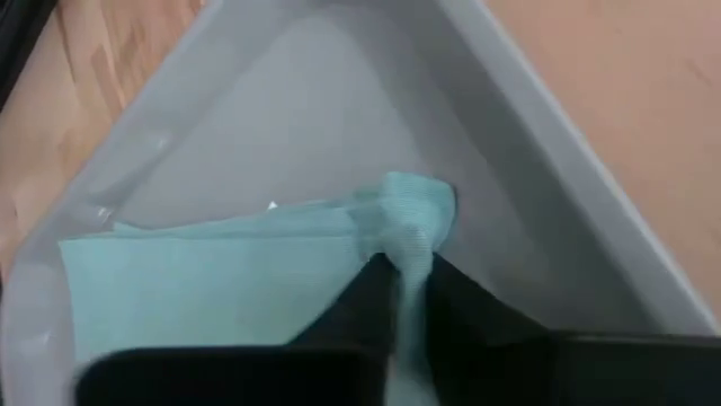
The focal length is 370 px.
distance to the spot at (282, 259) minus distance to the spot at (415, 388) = 33 mm
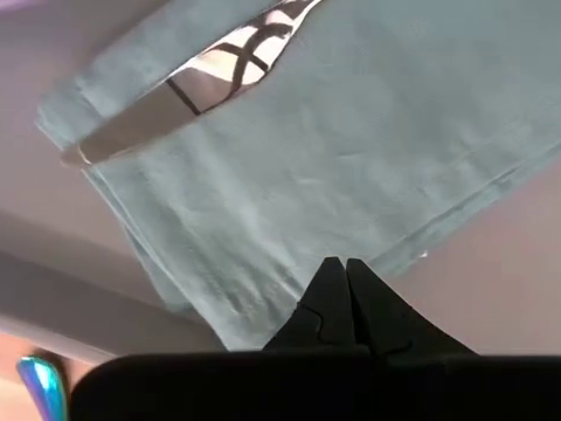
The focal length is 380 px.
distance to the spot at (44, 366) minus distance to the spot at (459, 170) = 52 mm
